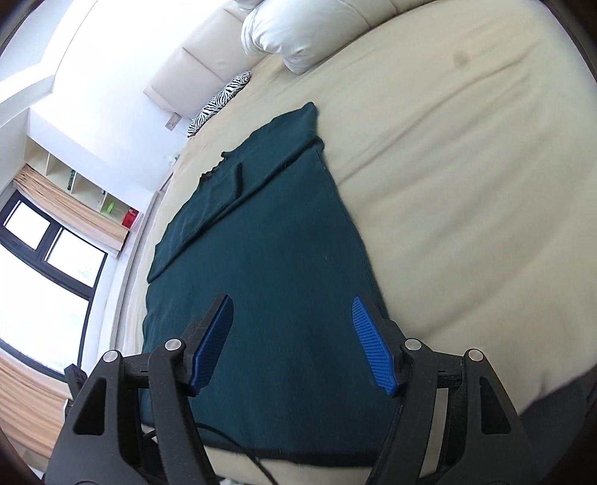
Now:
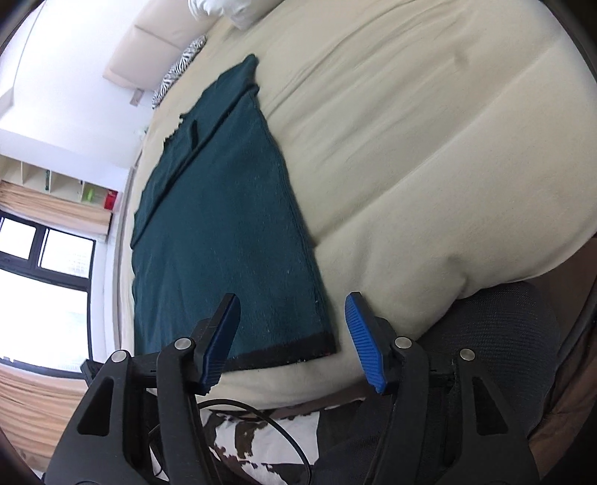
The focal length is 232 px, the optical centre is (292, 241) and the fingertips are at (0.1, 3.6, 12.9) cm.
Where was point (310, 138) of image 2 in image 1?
[400, 223]
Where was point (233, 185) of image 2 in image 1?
[292, 257]
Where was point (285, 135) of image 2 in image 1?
[364, 211]
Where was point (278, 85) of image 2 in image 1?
[351, 147]
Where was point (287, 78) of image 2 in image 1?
[363, 141]
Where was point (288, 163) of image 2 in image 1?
[370, 249]
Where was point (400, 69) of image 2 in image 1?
[497, 161]
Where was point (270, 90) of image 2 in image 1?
[341, 151]
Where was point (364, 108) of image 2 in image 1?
[462, 202]
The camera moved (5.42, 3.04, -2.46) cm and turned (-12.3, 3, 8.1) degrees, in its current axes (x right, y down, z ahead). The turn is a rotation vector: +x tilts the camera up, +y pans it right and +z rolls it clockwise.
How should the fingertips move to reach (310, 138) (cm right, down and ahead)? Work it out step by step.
In image 1: (400, 223)
Lens distortion: too large to triangulate
Depth by eye ≈ 19.0 cm
Right of the camera ≈ 1.7 cm
Down from the camera ≈ -9.2 cm
Offset = (right, down, depth) − fingertips = (1.7, -9.2, 19.0) − (0.1, 3.6, 12.9) = (1.6, -12.8, 6.1) cm
Between the fingers? no
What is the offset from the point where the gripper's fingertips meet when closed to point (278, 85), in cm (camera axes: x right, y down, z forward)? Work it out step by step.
In image 1: (351, 147)
Lens distortion: too large to triangulate
Depth by eye ≈ 24.5 cm
Right of the camera ≈ -1.8 cm
Down from the camera ≈ -19.9 cm
Offset = (right, down, depth) − fingertips = (-1.8, -19.9, 24.5) − (0.1, 3.6, 12.9) = (-1.9, -23.5, 11.6) cm
Between the fingers? no
